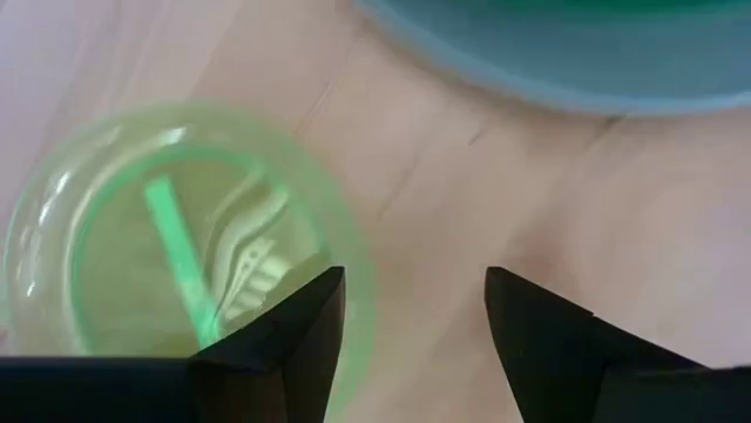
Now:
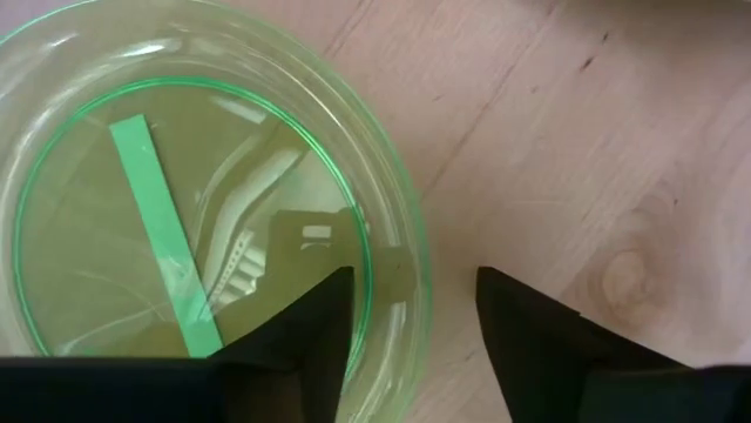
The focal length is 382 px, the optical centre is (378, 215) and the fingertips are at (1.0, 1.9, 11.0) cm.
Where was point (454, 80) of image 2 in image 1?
[386, 150]
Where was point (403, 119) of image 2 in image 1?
[352, 177]
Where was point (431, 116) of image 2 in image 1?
[371, 174]
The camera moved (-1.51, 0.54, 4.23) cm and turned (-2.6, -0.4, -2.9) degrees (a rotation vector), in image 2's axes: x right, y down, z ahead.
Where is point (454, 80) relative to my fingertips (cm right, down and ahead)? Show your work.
Match in image 1: (386, 150)
Lens distortion: small
Corrected for the turn = (386, 150) rotated by (2.6, 0.4, 2.9) degrees = (392, 133)
Shift in x = 392 − 454 = -62 px
Pixels from centre = 392 − 378 = 14 px
Depth = (focal length × move right − pixels from centre × move ahead) / shift = (382 × (-1.51) − 14 × 4.23) / (-62) = (-576.82 − 59.22) / (-62) = -636.04 / (-62) = 10.3 cm
Right of the camera = (x − centre x) × depth / focal length = (454 − 378) × 10.3 / 382 = 2.0 cm
Down from the camera = (y − centre y) × depth / focal length = (80 − 215) × 10.3 / 382 = -3.6 cm
Offset = (right, down, depth) − fingertips = (2.0, -3.6, 10.3) − (1.0, 1.9, 11.0) = (1.0, -5.5, -0.7) cm
Would the fingertips close on that exact spot? no
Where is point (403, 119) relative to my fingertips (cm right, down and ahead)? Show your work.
Match in image 1: (352, 177)
Lens distortion: small
Corrected for the turn = (352, 177) rotated by (2.6, 0.4, 2.9) degrees = (357, 158)
Shift in x = 357 − 403 = -46 px
Pixels from centre = 357 − 378 = -21 px
Depth = (focal length × move right − pixels from centre × move ahead) / shift = (382 × (-1.51) − (-21) × 4.23) / (-46) = (-576.82 − (-88.83)) / (-46) = -487.99 / (-46) = 10.6 cm
Right of the camera = (x − centre x) × depth / focal length = (403 − 378) × 10.6 / 382 = 0.7 cm
Down from the camera = (y − centre y) × depth / focal length = (119 − 215) × 10.6 / 382 = -2.7 cm
Offset = (right, down, depth) − fingertips = (0.7, -2.7, 10.6) − (1.0, 1.9, 11.0) = (-0.3, -4.6, -0.4) cm
Would the fingertips close on that exact spot? no
